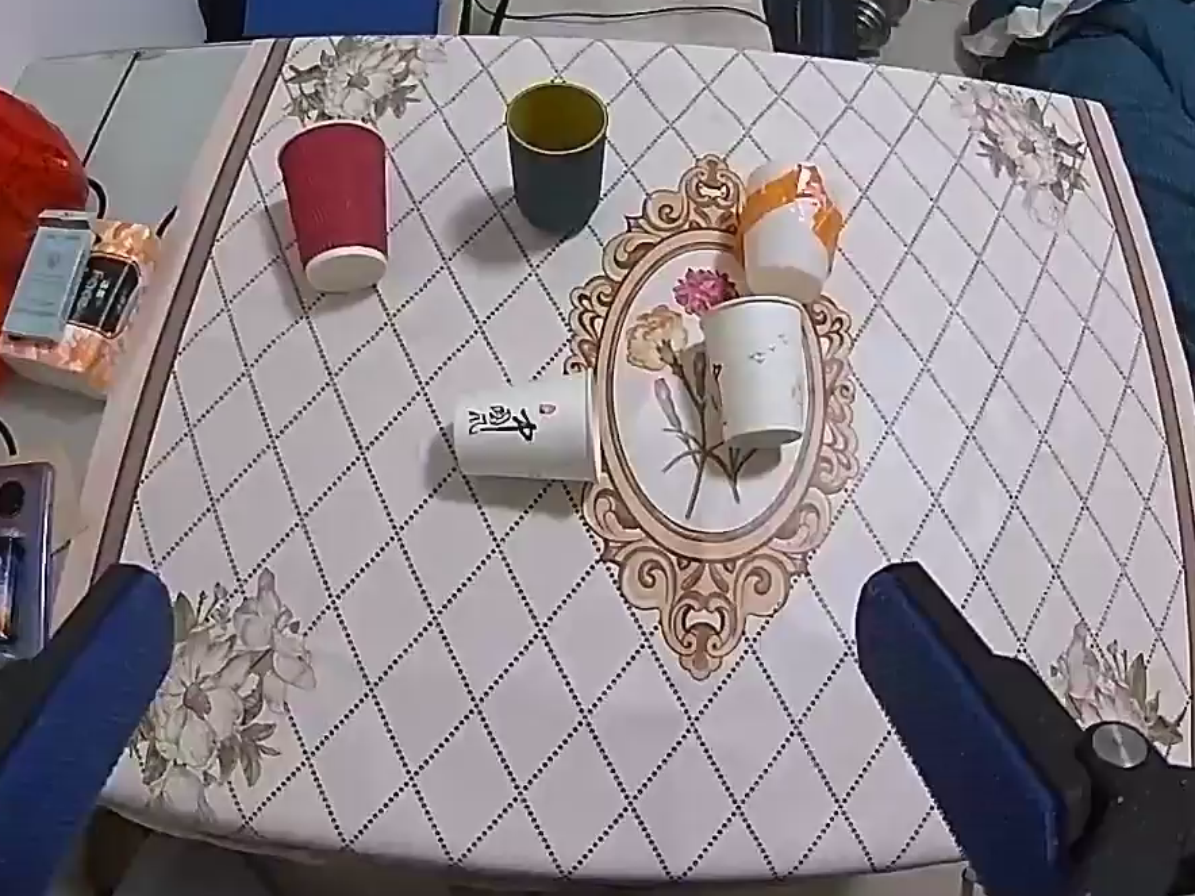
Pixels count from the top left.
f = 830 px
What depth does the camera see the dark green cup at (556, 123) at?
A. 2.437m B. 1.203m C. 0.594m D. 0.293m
C.
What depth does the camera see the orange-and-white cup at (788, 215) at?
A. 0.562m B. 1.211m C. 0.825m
A.
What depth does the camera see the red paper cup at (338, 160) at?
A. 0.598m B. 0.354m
A.
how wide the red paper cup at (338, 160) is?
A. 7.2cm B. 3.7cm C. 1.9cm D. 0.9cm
A.
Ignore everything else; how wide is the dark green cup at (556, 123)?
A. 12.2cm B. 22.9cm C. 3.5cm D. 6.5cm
D.
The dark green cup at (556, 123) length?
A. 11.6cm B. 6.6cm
A.
